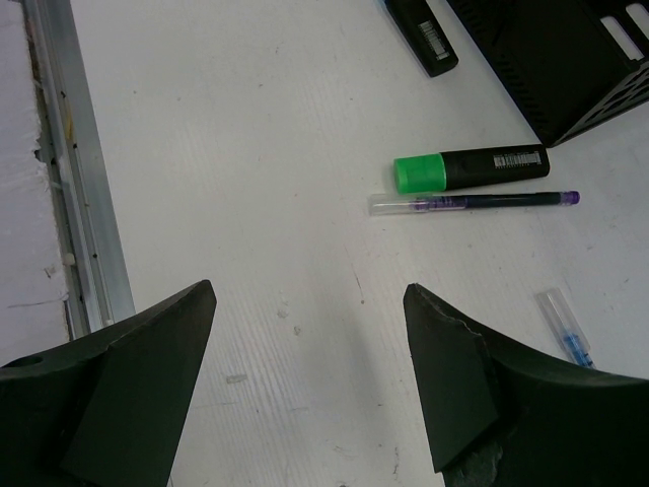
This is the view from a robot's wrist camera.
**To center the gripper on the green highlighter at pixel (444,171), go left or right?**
right

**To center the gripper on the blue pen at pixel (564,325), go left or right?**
right

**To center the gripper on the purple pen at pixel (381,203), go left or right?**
right

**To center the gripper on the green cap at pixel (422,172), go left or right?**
right

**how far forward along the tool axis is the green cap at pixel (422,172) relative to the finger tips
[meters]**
0.130

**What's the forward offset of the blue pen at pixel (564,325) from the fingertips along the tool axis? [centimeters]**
4.4

